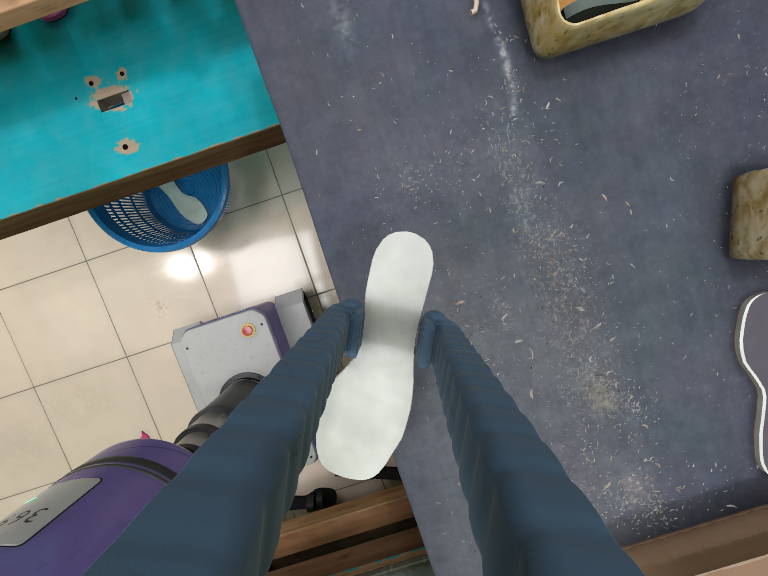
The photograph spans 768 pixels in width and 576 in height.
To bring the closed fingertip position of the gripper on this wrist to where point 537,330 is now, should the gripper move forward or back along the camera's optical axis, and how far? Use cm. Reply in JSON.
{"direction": "forward", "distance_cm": 11.1}

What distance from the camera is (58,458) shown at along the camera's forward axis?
1.354m

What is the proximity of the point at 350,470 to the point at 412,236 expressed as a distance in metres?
0.233

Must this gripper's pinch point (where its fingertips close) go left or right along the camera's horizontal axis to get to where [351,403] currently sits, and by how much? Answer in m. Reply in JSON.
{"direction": "left", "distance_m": 0.037}

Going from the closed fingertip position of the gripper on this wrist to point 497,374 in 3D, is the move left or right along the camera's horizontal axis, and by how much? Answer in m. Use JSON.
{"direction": "right", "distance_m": 0.138}

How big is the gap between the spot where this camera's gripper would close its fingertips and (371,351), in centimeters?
2.7

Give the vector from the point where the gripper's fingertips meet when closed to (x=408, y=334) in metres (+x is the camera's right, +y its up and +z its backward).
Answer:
(0.017, -0.003, -0.004)

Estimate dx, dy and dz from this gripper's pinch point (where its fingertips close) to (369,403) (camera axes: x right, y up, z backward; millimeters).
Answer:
(-20, -70, -12)

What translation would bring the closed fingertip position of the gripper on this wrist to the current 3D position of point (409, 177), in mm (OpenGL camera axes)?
(24, 172, -91)

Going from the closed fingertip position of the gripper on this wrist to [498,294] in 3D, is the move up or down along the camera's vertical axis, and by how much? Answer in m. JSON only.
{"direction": "up", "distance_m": 0.032}

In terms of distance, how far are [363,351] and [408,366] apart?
44mm

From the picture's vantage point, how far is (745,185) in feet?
1.236

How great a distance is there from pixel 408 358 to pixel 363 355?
0.042 meters

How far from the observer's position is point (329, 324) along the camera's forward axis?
0.736 ft

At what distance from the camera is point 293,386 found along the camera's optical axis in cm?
12.2

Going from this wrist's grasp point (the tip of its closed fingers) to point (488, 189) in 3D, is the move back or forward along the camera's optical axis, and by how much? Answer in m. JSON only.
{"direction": "forward", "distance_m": 0.093}

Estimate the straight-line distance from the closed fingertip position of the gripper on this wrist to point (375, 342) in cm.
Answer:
1.9

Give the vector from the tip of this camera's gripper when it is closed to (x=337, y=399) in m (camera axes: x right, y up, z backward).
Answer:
(-0.050, -0.066, -0.013)

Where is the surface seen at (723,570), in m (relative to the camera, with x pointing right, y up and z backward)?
(0.362, -0.301, -0.349)

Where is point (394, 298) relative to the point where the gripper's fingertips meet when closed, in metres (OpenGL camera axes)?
(0.004, 0.030, -0.001)
